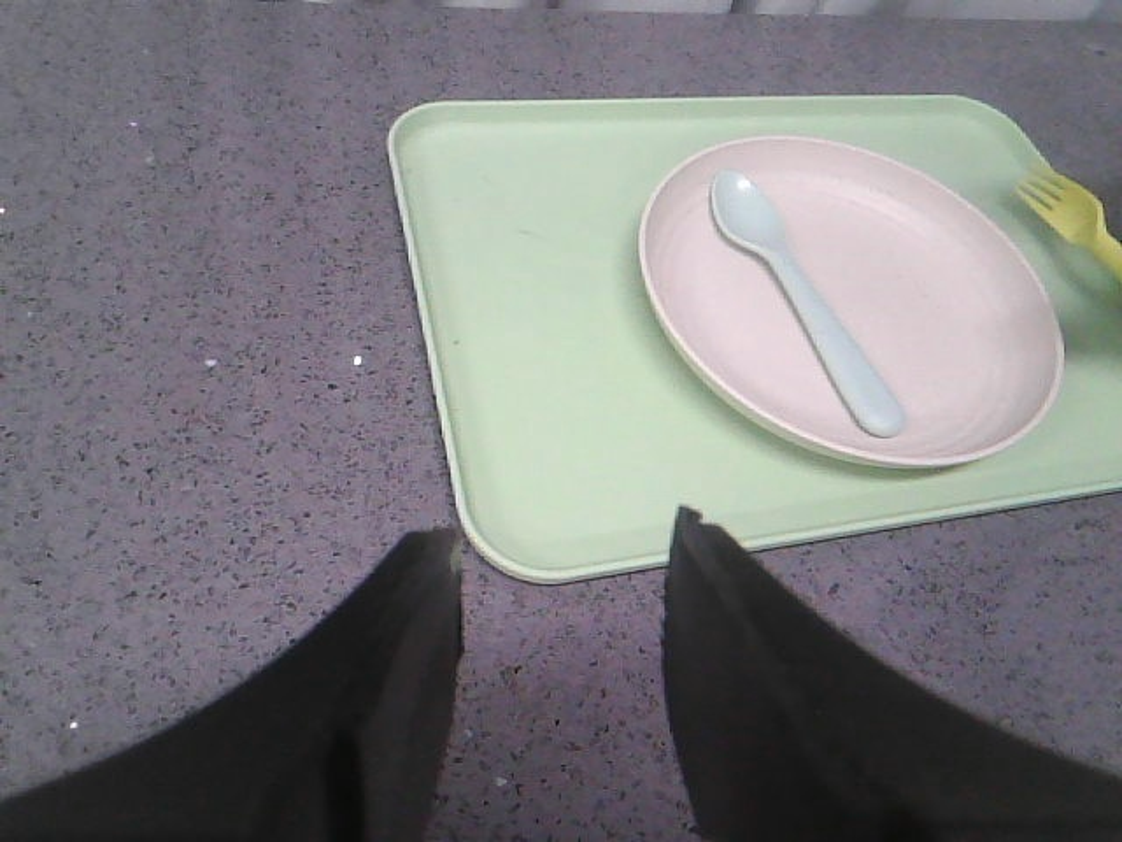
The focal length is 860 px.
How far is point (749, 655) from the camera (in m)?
0.084
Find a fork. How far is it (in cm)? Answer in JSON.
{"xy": [1061, 200], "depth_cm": 45.8}
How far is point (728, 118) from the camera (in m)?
0.499
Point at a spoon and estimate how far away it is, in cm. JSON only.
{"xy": [745, 214], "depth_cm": 43.3}
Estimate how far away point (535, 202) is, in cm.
43.3
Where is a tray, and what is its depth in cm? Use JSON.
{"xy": [582, 430], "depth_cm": 35.7}
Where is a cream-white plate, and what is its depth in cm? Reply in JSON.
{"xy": [930, 285], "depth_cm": 43.7}
